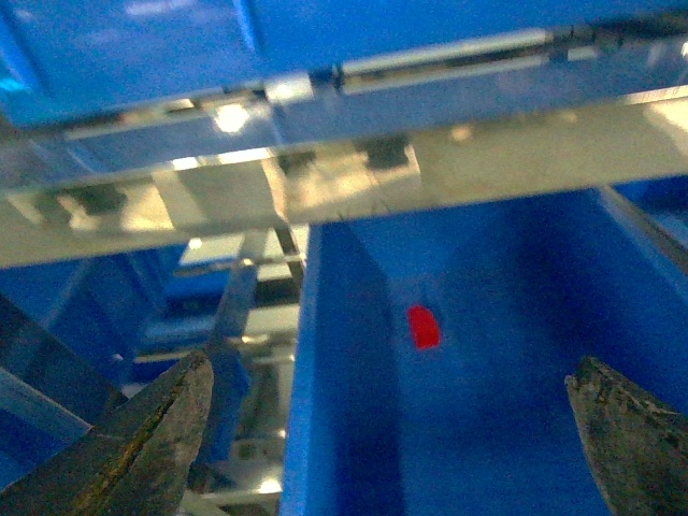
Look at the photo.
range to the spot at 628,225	44.3 centimeters
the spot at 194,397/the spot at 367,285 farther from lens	The spot at 367,285
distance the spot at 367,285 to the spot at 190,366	56.3 centimeters
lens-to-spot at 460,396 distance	52.1 centimeters
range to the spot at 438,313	61.9 centimeters
